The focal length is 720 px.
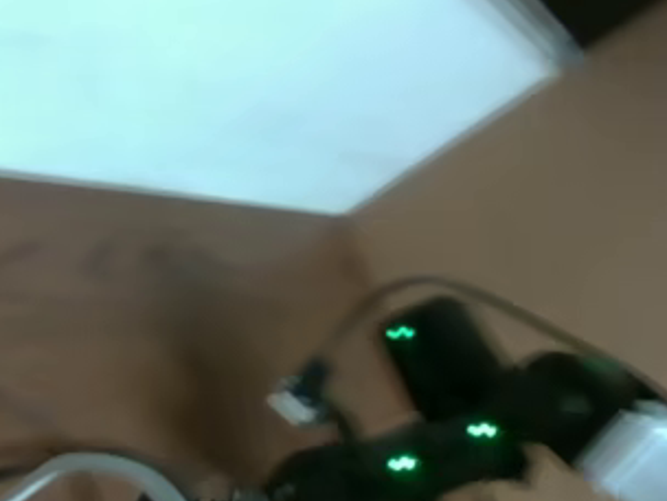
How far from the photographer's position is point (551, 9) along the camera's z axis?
38.09 inches

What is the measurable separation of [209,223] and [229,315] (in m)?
0.122

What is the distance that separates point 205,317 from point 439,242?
17.62 inches

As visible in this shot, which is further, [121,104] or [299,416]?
[121,104]

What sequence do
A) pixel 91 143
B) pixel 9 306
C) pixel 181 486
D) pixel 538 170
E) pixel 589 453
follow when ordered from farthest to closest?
pixel 538 170, pixel 91 143, pixel 181 486, pixel 9 306, pixel 589 453

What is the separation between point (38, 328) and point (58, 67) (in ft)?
0.662

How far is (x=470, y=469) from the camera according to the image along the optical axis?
0.489m

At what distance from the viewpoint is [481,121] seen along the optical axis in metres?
1.034

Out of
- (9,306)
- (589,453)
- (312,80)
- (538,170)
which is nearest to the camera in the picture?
(589,453)

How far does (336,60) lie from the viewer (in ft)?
2.275

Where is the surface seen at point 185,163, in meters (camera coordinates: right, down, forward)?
(-0.156, -0.091, 0.736)

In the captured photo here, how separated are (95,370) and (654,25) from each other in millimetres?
773

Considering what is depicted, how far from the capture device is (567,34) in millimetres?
990

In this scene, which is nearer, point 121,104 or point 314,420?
point 314,420

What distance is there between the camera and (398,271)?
1.096 m

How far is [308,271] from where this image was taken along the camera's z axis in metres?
0.960

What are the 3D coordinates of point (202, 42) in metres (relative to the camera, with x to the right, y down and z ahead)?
(-0.105, -0.165, 0.565)

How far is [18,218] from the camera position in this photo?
57.3 cm

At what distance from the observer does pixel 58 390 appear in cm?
51.9

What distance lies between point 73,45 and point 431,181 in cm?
66.8

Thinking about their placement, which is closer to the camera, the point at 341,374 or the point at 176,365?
the point at 176,365

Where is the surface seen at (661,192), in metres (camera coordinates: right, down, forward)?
(0.381, -0.067, 0.932)

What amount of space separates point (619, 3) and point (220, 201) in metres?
0.546
